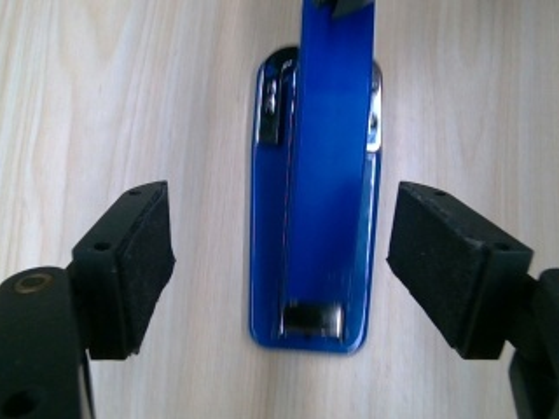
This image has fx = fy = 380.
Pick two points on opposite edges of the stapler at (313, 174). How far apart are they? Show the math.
Physical size ~ 5.4 cm
Edge pixels: (252, 172), (378, 177)
Apparent size = sqrt((378 - 252)**2 + (177 - 172)**2) = 126 px
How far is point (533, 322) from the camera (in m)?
0.07
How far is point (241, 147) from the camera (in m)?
0.18
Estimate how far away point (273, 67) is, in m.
0.17
